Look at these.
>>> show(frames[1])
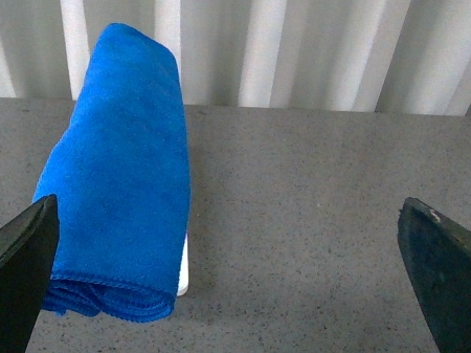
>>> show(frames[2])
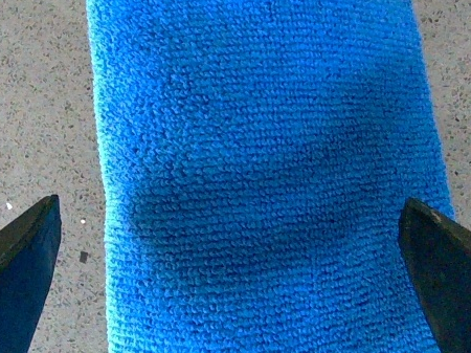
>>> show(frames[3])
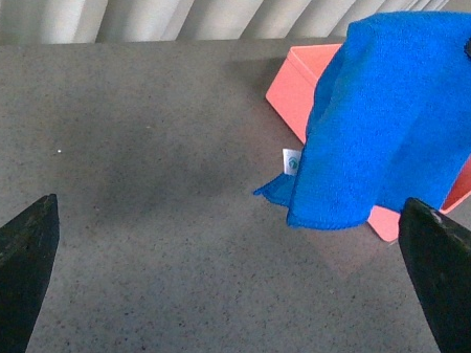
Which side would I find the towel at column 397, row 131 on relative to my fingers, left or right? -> right
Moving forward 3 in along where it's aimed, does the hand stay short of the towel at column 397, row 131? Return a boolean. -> true
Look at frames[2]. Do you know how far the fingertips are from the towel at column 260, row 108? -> 1.1 in
